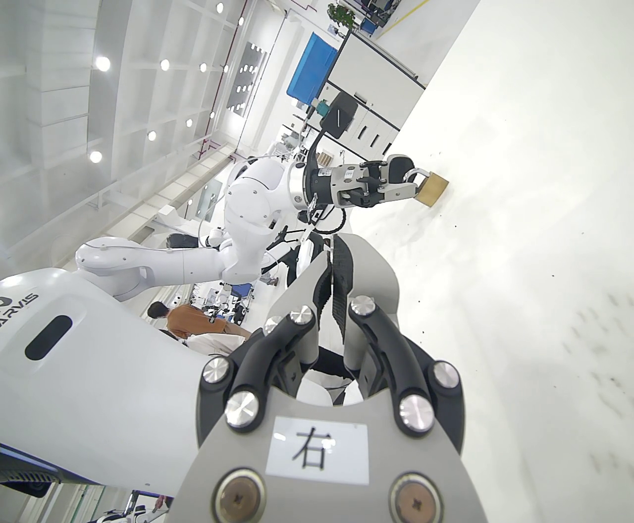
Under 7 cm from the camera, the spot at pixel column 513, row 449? no
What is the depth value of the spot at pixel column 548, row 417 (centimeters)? approximately 14.1 cm
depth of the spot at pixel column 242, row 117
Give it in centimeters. approximately 538.1 cm
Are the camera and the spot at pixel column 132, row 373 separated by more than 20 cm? yes
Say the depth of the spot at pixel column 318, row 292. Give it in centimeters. approximately 10.1 cm
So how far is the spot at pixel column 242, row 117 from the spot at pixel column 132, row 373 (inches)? approximately 242.4 in
